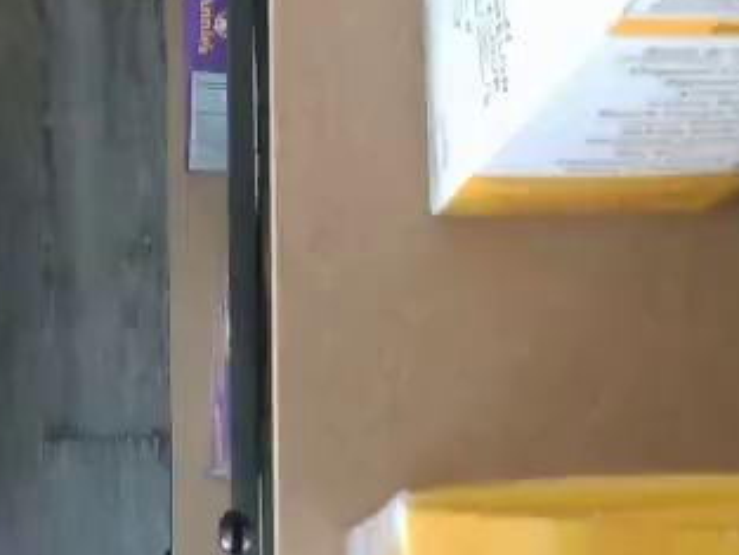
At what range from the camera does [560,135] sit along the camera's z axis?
21.6cm

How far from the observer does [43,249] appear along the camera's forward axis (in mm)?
983

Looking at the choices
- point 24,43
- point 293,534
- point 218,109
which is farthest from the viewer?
point 24,43

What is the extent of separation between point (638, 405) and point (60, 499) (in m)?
0.745

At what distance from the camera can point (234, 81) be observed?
32.0 cm

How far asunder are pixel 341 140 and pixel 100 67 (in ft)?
2.570

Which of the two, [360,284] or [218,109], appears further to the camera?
[218,109]

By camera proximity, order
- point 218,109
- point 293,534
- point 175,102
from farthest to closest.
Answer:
point 175,102, point 218,109, point 293,534

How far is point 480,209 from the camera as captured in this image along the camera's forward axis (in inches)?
10.27

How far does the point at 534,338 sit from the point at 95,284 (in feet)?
2.476

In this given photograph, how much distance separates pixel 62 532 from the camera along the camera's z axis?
94.5cm

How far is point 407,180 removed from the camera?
26.6 centimetres

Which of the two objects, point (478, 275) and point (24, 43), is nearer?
point (478, 275)

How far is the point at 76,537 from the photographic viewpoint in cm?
94.6

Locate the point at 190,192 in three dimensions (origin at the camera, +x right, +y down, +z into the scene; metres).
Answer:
(-0.117, -0.056, 0.932)

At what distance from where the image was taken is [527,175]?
239 millimetres

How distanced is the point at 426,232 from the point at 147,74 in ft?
2.585

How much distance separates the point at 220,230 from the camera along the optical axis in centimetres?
92.8

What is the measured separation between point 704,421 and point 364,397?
0.206ft

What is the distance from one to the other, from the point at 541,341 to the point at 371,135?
4.9 centimetres

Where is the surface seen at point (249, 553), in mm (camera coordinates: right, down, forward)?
(-25, 57, 291)

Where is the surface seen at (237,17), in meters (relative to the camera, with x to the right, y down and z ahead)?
(-0.029, -0.057, 0.319)

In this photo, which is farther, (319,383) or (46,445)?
(46,445)
